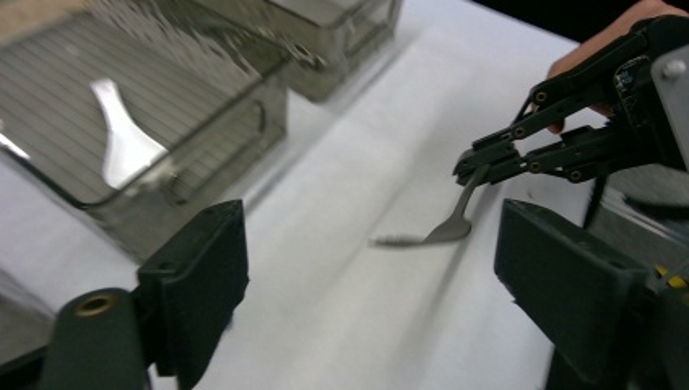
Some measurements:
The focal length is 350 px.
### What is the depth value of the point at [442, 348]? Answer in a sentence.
The range from the camera to the point at [442, 348] is 0.217 m.

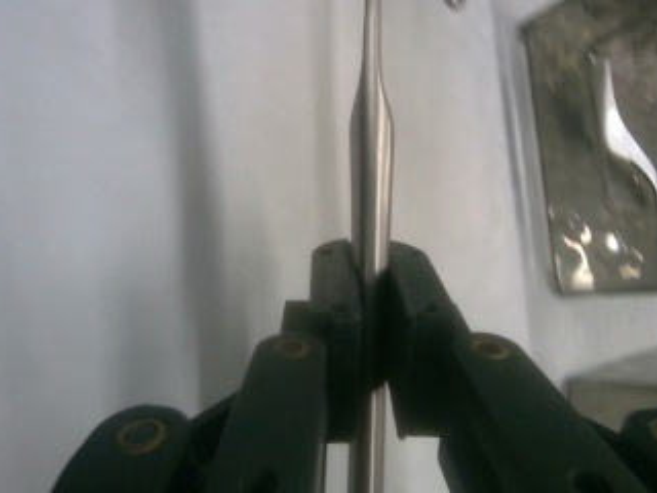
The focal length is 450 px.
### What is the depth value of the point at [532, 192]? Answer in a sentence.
The range from the camera to the point at [532, 192] is 0.225 m.

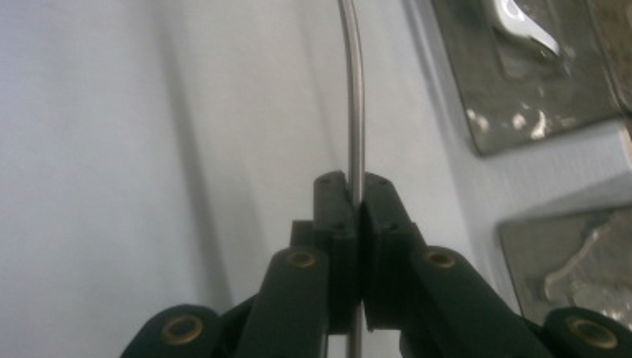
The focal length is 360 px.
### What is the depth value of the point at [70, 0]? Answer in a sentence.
The range from the camera to the point at [70, 0] is 0.118 m.

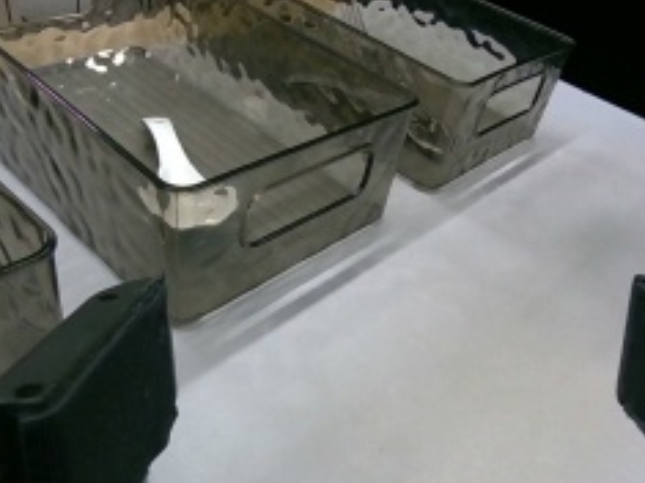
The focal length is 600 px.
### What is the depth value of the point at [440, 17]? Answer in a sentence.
The range from the camera to the point at [440, 17] is 0.491 m.

